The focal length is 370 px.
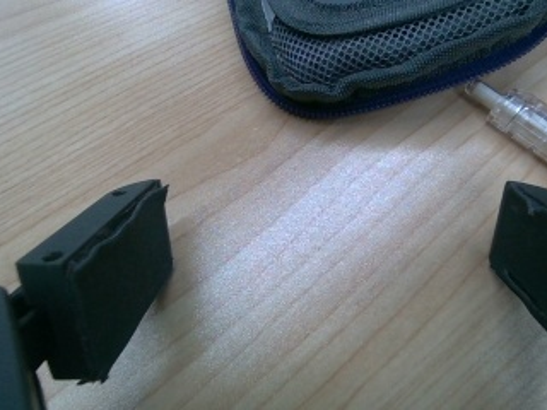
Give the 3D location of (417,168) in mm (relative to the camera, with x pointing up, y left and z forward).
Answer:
(11, -43, 107)

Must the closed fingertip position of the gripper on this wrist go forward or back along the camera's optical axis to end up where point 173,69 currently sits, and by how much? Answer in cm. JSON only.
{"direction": "forward", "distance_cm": 1.8}

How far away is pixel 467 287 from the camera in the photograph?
0.092 meters

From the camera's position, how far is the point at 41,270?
6.2cm

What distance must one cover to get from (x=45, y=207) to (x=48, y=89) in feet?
0.142

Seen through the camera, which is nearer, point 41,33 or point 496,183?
point 496,183

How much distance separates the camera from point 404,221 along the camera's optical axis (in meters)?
0.101

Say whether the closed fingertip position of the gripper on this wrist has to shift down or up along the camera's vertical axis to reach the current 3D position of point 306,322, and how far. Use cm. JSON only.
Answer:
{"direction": "down", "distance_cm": 2.7}

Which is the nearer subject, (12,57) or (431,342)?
(431,342)

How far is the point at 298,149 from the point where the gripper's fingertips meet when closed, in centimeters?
2.3

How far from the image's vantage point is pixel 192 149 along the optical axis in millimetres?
115

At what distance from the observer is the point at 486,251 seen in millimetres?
96

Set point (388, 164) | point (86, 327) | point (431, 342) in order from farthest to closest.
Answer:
point (388, 164) > point (431, 342) > point (86, 327)

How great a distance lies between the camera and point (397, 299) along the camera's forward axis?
0.304 feet

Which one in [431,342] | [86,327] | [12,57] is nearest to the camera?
[86,327]

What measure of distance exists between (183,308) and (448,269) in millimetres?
70

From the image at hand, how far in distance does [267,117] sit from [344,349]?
7.2 centimetres

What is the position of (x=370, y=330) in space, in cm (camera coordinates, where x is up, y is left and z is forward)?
(-3.1, -2.4, 9.0)

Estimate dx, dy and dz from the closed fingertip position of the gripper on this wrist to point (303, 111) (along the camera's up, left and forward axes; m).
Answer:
(0.031, 0.011, 0.004)

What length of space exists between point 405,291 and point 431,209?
25mm

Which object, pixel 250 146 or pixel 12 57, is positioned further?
pixel 12 57

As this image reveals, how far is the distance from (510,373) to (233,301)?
7.0 centimetres

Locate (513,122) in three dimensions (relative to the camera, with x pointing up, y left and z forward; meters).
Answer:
(0.025, -0.072, 0.105)

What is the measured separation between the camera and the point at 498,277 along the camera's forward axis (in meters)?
0.094

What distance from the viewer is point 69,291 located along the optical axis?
0.063 m

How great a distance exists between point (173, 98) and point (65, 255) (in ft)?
0.240

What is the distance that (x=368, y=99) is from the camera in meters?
0.108
